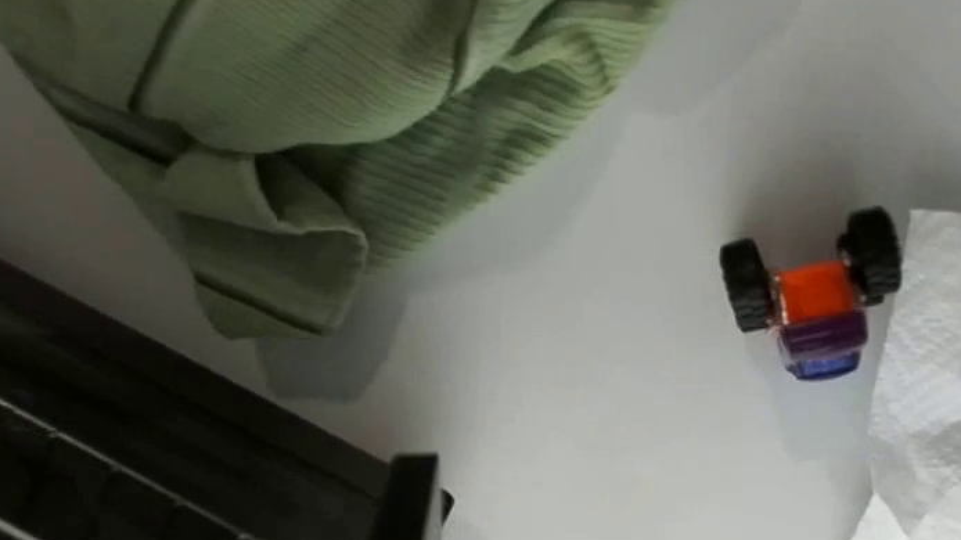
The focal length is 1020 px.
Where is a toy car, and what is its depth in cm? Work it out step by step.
Pixel: (806, 303)
Endpoints: (735, 321), (901, 281)
Size in the image = sqrt((901 - 735)^2 + (321 - 281)^2) = 171 px
Actual size ≈ 5.2 cm
Depth = focal length * actual size / size in the image = 1020 * 5.2 / 171 = 31.0 cm
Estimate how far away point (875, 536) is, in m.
0.39
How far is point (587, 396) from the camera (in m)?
0.40
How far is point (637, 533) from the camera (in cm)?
41.5
